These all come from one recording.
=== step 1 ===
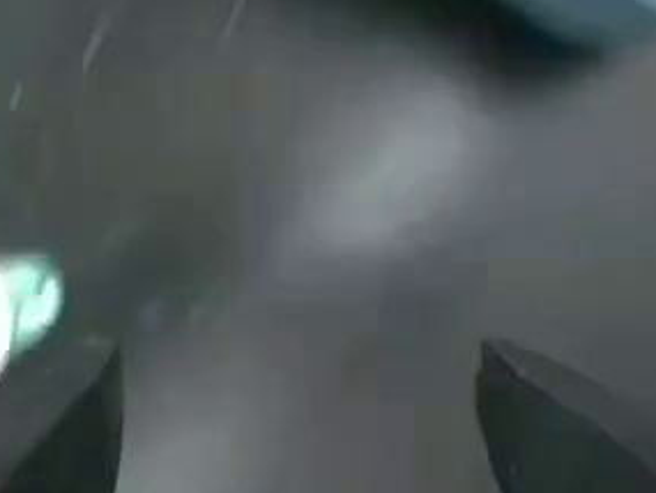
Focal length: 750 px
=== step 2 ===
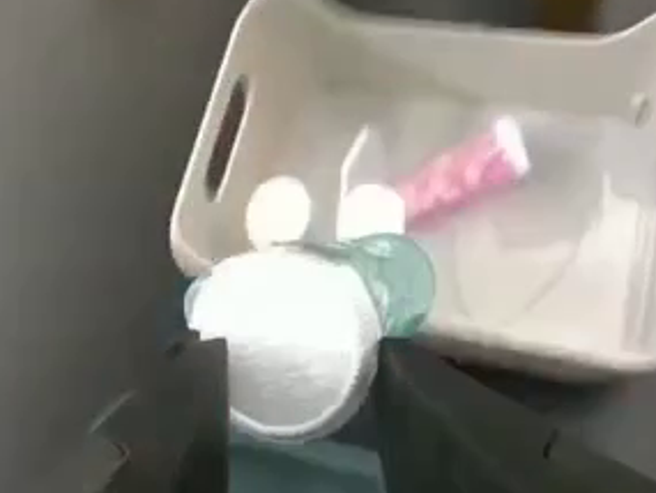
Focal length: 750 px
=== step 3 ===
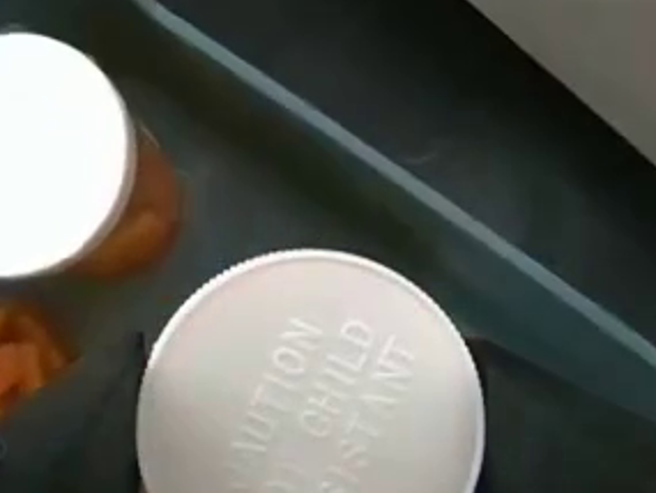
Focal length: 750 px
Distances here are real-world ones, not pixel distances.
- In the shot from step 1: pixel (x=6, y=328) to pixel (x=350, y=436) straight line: 110 mm
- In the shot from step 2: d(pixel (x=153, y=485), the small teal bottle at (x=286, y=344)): 44 mm
